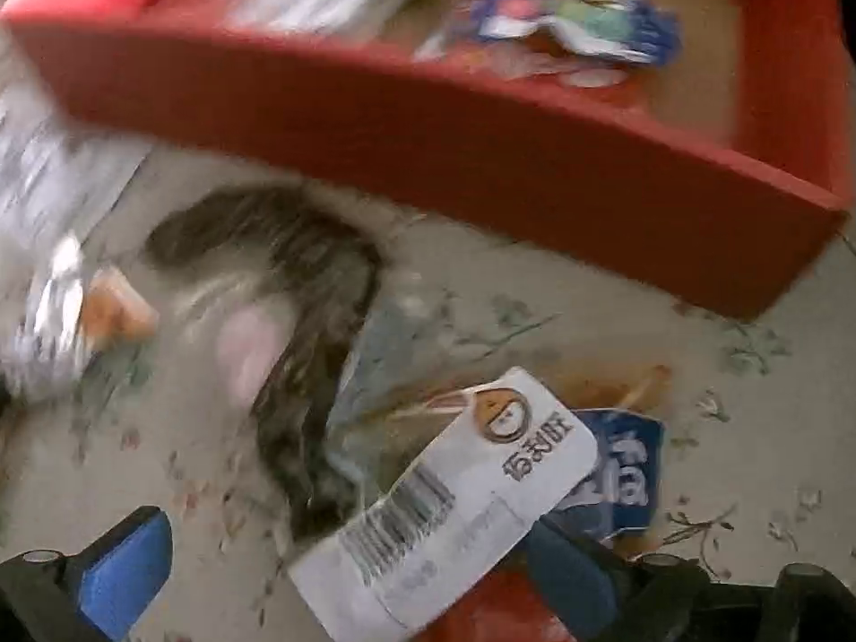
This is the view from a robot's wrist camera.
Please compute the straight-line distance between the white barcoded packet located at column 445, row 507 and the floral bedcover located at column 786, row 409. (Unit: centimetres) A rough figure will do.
12 cm

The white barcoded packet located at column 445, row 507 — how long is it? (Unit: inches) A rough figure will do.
That's around 3 in.

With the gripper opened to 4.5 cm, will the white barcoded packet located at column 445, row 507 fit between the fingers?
yes

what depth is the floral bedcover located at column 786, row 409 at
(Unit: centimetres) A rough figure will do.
Maybe 18 cm.

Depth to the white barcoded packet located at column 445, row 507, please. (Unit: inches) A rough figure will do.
The depth is 6 in.

